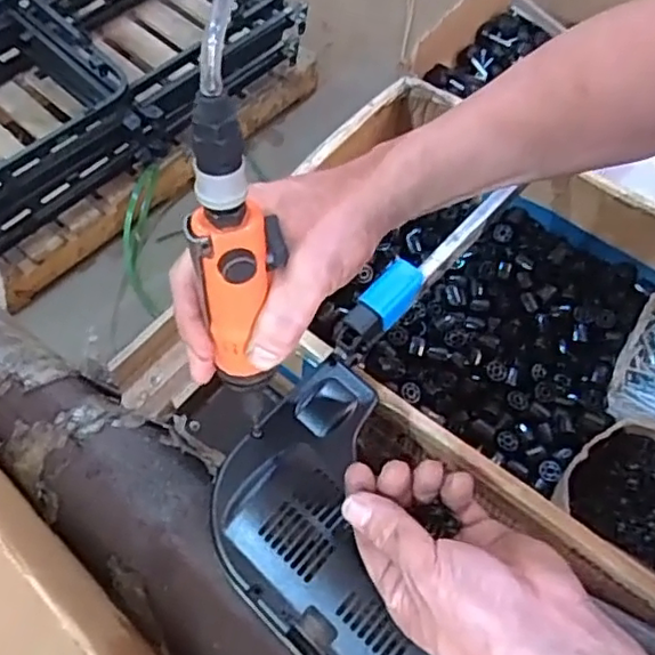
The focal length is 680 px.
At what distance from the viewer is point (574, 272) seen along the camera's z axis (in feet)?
2.534

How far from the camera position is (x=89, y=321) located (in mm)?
1520

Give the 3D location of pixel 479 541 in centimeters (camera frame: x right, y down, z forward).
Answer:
(9.2, 12.8, 43.5)

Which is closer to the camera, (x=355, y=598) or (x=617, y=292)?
(x=355, y=598)

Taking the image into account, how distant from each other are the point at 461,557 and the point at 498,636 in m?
0.042

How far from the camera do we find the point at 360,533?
438mm

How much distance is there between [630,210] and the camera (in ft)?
2.278

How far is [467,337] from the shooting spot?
0.757m

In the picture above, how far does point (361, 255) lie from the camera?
38.2cm

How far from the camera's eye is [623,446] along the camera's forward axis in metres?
0.699

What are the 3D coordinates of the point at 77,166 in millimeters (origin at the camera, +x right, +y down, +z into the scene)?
(-581, -380, 1531)

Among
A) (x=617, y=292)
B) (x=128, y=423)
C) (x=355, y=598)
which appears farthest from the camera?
(x=617, y=292)

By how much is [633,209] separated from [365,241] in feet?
1.399

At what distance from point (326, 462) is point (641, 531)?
0.356 meters

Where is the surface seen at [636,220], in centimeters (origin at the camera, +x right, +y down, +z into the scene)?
(31.2, -11.2, 70.1)

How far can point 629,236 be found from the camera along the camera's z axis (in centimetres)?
72.9

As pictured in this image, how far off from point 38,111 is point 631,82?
1626 mm

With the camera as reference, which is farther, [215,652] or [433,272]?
[433,272]

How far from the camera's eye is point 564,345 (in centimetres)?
75.5

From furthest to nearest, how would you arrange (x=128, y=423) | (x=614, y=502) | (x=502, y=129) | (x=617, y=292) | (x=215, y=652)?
(x=617, y=292)
(x=614, y=502)
(x=128, y=423)
(x=215, y=652)
(x=502, y=129)

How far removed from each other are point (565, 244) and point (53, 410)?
56.3 centimetres

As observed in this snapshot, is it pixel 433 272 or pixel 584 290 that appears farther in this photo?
pixel 584 290

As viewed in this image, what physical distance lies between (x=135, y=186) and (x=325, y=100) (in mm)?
634
